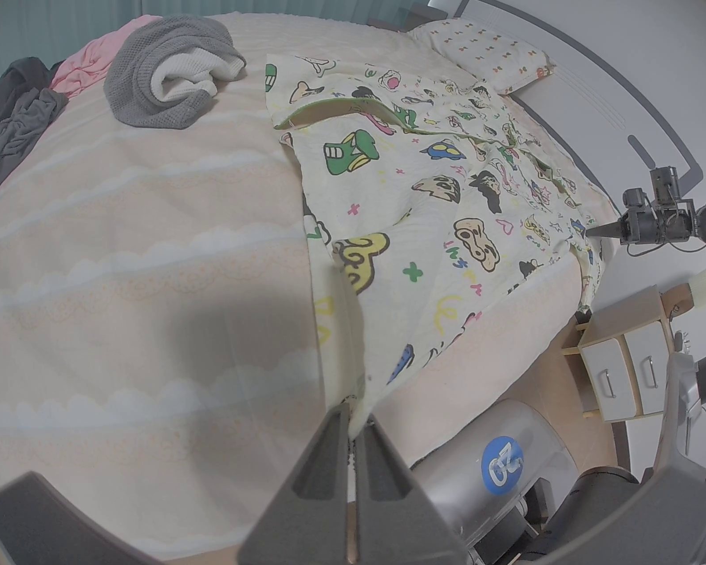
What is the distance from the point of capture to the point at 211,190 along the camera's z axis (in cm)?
13.1

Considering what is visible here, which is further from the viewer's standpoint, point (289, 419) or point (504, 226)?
point (504, 226)

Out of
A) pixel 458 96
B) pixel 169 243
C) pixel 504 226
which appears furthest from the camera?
pixel 458 96

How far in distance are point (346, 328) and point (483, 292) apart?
0.301 ft

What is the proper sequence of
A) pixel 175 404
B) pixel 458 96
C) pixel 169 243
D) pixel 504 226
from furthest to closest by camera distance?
1. pixel 458 96
2. pixel 504 226
3. pixel 169 243
4. pixel 175 404

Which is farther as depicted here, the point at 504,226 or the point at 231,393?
the point at 504,226

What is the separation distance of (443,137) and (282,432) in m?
0.320

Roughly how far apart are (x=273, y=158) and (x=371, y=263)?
135 mm

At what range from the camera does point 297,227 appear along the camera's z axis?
0.135 m

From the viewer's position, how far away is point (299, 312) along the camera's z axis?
0.112 m

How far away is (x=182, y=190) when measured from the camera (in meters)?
0.126

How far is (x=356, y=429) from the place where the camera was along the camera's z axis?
0.071 meters

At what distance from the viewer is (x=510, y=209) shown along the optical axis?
21.7cm

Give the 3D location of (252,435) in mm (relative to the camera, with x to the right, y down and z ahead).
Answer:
(-43, 66, 82)

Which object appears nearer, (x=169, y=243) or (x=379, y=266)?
(x=379, y=266)

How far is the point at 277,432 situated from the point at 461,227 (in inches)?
7.01

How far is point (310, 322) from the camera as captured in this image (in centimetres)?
11.1

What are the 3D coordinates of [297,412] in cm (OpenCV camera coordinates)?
(-2.5, 5.8, 9.2)

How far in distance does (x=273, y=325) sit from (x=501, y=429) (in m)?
0.413

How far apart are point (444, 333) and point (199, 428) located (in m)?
0.128

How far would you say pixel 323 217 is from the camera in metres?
0.135

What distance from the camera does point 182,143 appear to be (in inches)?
5.75

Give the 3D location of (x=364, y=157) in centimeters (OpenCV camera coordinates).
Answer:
(0.8, -8.9, 15.3)
